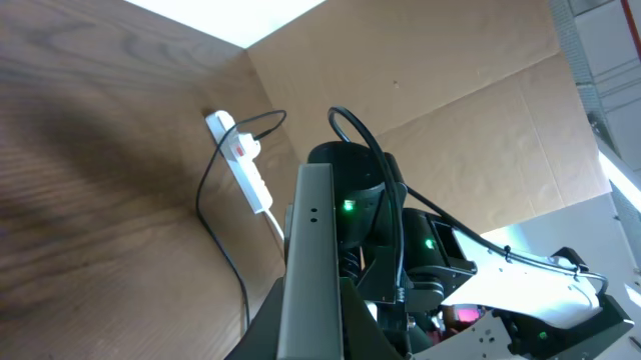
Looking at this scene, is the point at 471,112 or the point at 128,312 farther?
the point at 471,112

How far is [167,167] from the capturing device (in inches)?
17.96

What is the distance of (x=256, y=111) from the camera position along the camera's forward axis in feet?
2.880

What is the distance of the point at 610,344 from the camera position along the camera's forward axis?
333mm

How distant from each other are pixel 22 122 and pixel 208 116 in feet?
1.070

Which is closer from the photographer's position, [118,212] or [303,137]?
[118,212]

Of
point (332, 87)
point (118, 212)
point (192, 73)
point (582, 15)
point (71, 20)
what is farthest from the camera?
point (582, 15)

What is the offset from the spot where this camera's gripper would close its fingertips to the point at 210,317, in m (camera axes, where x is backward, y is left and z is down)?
(-0.319, 0.143, 0.142)

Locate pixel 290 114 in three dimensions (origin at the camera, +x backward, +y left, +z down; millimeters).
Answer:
(-1011, 99, -206)

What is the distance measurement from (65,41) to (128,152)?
0.146m

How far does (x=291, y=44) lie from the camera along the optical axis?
3.140 feet

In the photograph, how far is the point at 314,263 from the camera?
0.082m

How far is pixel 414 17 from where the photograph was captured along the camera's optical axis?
85.8cm

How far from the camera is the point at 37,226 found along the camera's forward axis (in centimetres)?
27.4

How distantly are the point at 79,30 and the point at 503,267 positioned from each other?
55.6 cm

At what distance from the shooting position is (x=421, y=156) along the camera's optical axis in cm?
94.4

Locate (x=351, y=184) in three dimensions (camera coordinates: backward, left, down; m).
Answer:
(-0.209, -0.018, 0.002)

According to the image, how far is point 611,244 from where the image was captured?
303.1 centimetres

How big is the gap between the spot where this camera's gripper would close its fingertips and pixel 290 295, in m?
0.023

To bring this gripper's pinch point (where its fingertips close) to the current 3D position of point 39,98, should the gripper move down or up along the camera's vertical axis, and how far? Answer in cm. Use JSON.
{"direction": "up", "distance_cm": 11.6}

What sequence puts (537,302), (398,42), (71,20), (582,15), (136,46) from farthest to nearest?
1. (582,15)
2. (398,42)
3. (136,46)
4. (71,20)
5. (537,302)

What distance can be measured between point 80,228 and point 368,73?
2.602 feet

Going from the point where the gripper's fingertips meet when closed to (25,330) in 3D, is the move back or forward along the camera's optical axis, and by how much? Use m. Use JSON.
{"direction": "forward", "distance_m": 0.144}

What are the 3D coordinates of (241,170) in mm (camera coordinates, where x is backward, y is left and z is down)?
(-621, 154, -19)

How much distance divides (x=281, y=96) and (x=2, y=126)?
76.8 cm

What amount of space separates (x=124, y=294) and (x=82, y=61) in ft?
0.939

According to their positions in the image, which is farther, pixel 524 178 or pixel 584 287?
pixel 524 178
